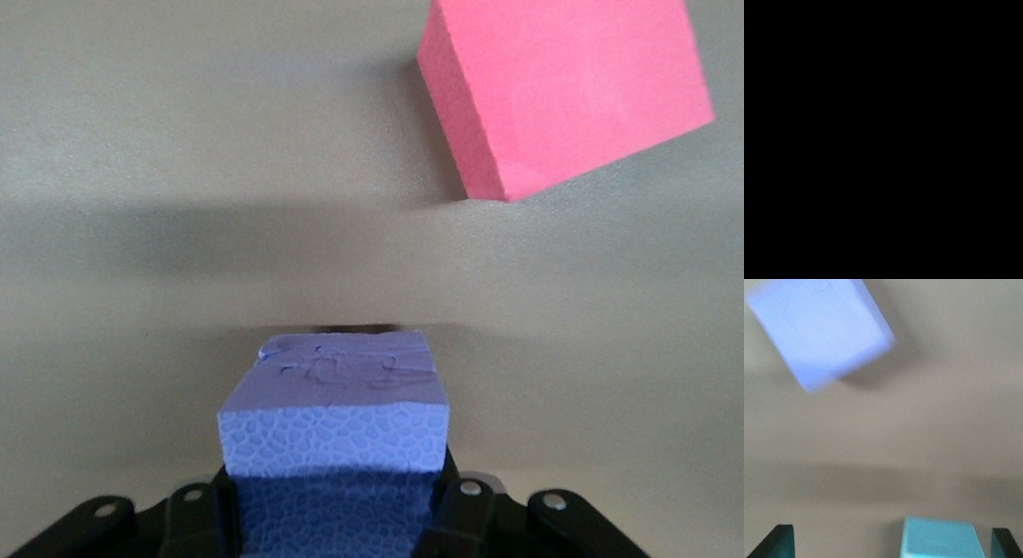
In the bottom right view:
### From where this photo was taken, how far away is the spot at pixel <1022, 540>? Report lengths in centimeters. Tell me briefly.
28.6 cm, roughly.

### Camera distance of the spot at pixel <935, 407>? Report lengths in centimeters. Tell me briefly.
Roughly 25.9 cm from the viewpoint.

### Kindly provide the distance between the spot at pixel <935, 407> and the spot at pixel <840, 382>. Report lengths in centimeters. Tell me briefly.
Around 7.6 cm.

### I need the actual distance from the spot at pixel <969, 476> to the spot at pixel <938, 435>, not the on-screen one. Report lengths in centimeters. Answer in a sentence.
My estimate is 4.5 cm.

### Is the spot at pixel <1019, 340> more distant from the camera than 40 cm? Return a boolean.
false

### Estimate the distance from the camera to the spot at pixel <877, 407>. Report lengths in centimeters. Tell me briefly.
Depth: 26.4 cm.

